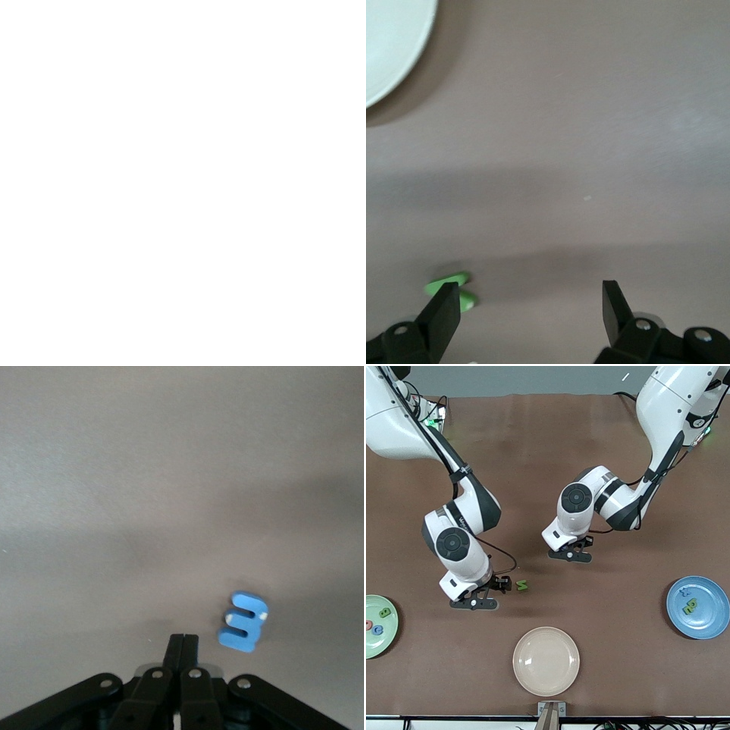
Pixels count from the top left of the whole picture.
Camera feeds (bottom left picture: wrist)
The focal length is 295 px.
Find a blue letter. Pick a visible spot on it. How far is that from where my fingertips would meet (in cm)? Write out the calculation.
Where the fingertips would meet: pixel (183, 662), depth ≈ 16.4 cm
Blue letter: pixel (243, 622), depth ≈ 18.6 cm
Ahead = object depth - fingertip depth = 18.6 - 16.4 = 2.2 cm
Right of the fingertips ≈ 3.7 cm
Down from the fingertips ≈ -1.7 cm
Total distance = sqrt(ahead^2 + right^2 + down^2) = sqrt(2.2^2 + 3.7^2 + (-1.7)^2) = 4.6 cm
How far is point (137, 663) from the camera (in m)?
0.200
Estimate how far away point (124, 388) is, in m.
0.167
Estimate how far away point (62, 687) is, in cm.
20.5
